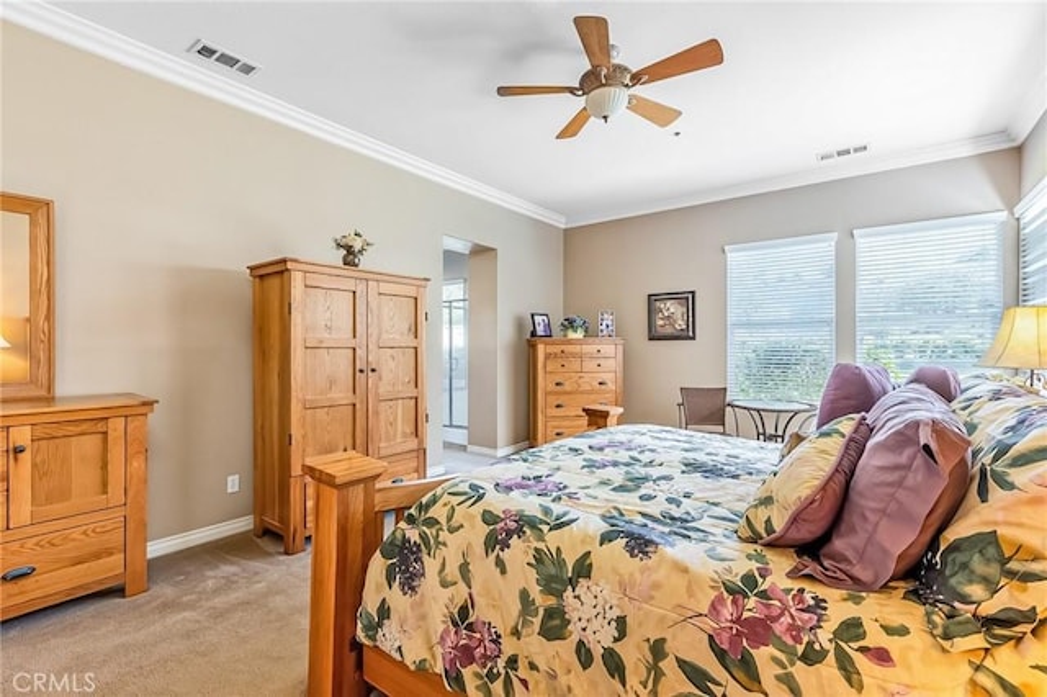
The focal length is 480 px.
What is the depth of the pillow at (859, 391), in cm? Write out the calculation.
Endpoints: (817, 413), (893, 387)
Real size ≈ 30.7 cm
Apparent size = √((893 - 817)² + (413 - 387)²) = 80 px
Distance from the camera = focal length · real size / apparent size = 480 · 30.7 / 80 = 184.2 cm
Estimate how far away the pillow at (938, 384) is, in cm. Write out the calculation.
Endpoints: (912, 371), (960, 393)
Real size ≈ 19.8 cm
Apparent size = √((960 - 912)² + (393 - 371)²) = 53 px
Distance from the camera = focal length · real size / apparent size = 480 · 19.8 / 53 = 179.3 cm
